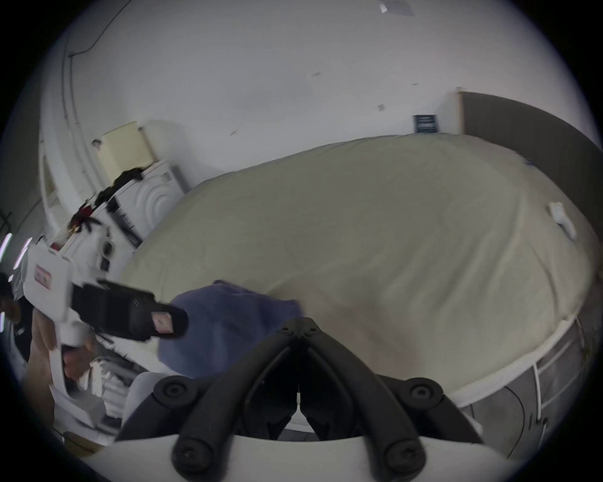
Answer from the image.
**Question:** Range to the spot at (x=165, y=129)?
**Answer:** 38.4 inches from the camera.

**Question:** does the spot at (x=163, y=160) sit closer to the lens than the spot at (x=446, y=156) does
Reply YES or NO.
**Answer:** NO

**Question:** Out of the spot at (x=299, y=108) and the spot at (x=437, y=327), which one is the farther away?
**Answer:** The spot at (x=299, y=108) is farther.

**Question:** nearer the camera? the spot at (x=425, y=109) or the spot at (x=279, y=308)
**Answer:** Closer: the spot at (x=279, y=308)

